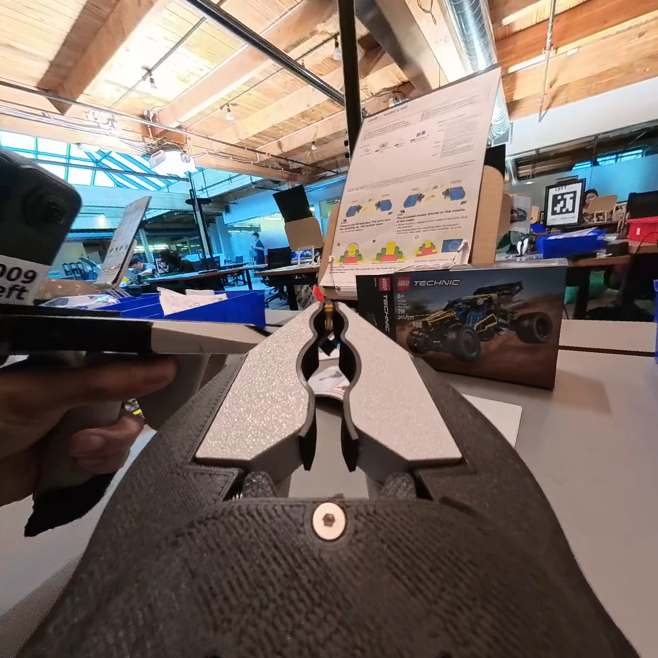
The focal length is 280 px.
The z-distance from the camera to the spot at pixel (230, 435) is 6.9 cm.
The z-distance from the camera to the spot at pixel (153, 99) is 433.9 cm.
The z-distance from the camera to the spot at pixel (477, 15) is 241.0 cm.
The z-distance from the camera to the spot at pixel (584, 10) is 342.5 cm.
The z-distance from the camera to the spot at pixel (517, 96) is 477.1 cm.
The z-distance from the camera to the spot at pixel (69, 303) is 82.8 cm.
